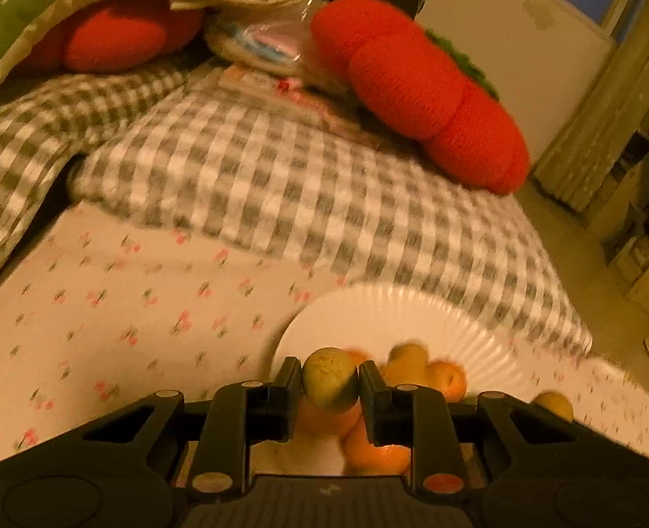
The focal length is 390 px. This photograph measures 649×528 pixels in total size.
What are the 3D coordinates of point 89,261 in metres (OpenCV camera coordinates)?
(-0.193, -0.004, 0.281)

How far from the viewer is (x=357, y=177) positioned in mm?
382

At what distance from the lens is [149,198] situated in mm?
317

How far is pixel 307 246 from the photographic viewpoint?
0.352m

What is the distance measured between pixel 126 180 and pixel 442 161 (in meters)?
0.341

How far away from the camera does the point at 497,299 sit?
383 millimetres

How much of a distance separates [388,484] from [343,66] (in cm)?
44.0

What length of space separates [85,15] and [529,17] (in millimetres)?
2209

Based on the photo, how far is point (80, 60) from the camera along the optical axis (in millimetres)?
356

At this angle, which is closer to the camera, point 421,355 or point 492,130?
point 421,355

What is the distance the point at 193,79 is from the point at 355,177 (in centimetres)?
21.9

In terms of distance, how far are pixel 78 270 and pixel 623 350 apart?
1722 millimetres

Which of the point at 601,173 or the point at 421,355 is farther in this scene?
the point at 601,173

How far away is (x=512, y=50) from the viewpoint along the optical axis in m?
1.786

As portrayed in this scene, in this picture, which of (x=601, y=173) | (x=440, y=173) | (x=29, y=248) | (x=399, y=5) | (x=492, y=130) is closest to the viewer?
(x=29, y=248)

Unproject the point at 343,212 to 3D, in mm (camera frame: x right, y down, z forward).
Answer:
(17, -46, 354)

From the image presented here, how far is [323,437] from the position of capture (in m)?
0.220

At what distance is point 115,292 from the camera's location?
27.0cm

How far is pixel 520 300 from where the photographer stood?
1.268 feet

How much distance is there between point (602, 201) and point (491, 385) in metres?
2.235

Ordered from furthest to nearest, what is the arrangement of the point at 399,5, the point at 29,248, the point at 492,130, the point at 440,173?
the point at 399,5 > the point at 440,173 > the point at 492,130 > the point at 29,248

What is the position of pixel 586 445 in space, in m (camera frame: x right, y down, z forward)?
(0.054, 0.037, 0.061)

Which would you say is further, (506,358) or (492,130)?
(492,130)
